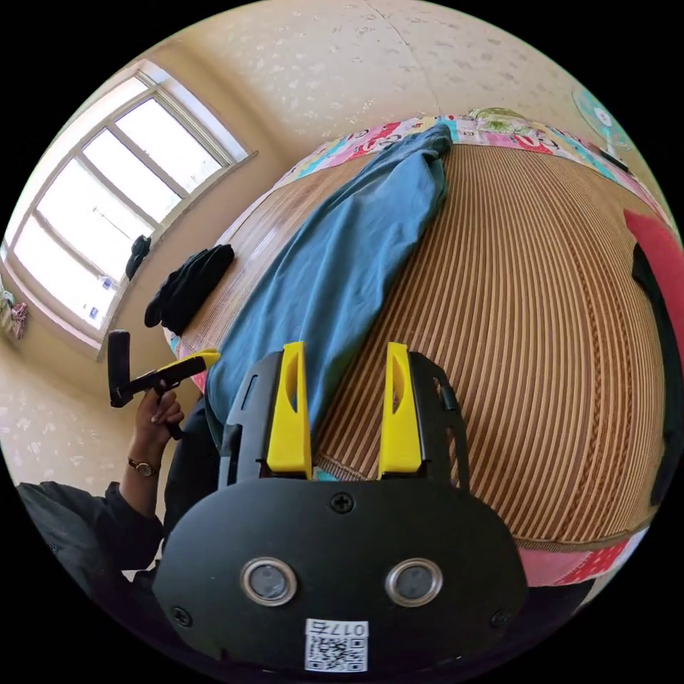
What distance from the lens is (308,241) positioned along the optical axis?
30.6cm

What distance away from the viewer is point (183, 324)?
0.473m

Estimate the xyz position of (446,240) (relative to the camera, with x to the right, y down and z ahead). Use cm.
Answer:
(12.1, -12.8, 19.7)

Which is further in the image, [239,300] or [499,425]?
[239,300]

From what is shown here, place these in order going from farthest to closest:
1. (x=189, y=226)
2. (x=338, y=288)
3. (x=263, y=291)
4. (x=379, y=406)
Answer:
1. (x=189, y=226)
2. (x=263, y=291)
3. (x=338, y=288)
4. (x=379, y=406)

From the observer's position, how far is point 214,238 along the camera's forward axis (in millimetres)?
1092

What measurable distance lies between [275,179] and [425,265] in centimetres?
181.0

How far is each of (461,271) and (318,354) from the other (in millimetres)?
166

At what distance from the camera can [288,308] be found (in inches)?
9.71

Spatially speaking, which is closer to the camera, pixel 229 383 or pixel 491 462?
pixel 491 462

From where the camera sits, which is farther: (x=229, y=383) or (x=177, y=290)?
(x=177, y=290)

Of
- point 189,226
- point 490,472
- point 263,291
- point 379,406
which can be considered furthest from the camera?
point 189,226

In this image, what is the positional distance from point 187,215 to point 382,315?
153.2 cm

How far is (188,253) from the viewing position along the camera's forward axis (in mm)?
994

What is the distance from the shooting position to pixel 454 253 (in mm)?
185

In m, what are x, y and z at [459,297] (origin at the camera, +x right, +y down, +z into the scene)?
(0.107, -0.047, 0.162)

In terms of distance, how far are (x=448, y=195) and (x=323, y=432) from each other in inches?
14.60

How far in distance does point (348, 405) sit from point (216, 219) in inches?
62.05

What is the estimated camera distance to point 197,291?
1.556ft

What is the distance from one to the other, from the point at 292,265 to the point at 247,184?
60.46 inches

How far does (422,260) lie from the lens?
19.9 cm

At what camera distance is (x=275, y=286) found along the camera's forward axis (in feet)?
0.914

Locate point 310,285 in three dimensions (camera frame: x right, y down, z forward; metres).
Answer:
(-0.043, -0.082, 0.246)
